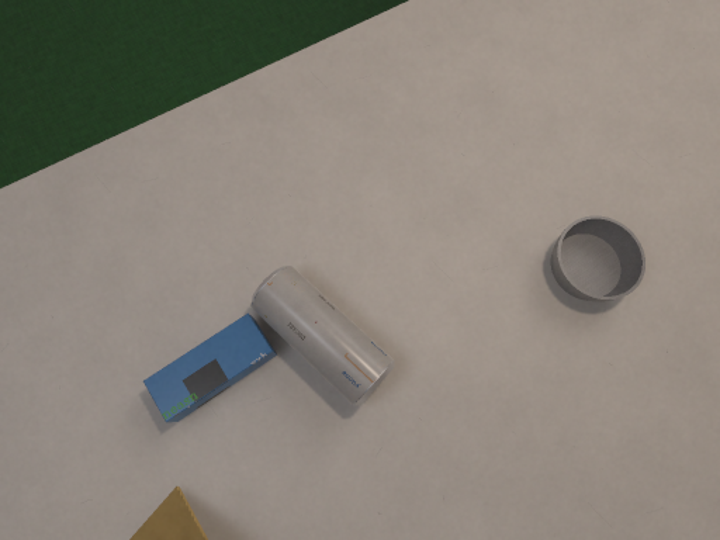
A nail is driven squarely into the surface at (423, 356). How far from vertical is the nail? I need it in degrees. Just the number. 0
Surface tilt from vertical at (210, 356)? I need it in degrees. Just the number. 90
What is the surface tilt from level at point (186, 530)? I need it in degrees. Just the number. 37
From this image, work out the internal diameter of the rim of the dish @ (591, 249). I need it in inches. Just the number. 3.0
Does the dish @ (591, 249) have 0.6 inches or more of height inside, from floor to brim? Yep.
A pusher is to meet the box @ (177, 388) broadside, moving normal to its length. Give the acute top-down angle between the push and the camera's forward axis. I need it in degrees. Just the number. 35
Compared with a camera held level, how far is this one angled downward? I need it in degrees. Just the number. 74
